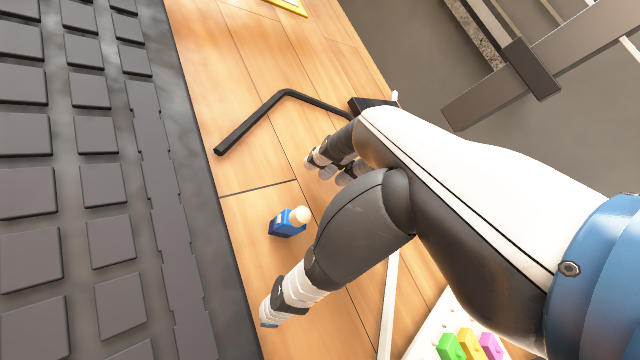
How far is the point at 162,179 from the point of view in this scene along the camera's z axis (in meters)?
0.186

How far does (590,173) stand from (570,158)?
0.345 feet

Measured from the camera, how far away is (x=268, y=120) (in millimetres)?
322

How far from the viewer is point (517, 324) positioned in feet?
0.211

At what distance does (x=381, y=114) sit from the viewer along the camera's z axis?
0.459 ft

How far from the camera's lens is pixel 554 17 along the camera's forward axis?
1101 mm

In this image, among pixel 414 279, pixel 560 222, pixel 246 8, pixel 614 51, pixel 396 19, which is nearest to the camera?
pixel 560 222

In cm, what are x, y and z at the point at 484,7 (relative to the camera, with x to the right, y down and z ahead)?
(91.8, -96.2, 125.8)

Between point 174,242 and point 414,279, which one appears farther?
point 414,279

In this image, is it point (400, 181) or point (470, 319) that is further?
point (470, 319)

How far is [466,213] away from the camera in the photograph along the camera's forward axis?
0.241 ft

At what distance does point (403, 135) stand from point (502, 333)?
0.269ft

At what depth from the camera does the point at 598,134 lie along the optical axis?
42.92 inches

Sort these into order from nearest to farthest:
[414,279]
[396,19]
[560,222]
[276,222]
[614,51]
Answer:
1. [560,222]
2. [276,222]
3. [414,279]
4. [614,51]
5. [396,19]

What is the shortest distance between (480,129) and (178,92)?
1.666 metres

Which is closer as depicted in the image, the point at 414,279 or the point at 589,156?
the point at 414,279

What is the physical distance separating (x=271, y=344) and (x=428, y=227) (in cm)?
19.7

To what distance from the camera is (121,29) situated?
22.2 cm

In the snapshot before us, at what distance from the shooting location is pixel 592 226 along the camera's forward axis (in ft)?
0.184

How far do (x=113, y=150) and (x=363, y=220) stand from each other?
0.651ft

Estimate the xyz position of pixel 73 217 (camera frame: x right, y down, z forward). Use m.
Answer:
(-0.164, 0.025, 0.150)

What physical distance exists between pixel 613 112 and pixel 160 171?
1752 mm

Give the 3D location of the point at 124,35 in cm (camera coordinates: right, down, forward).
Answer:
(-19.2, -14.2, 22.1)
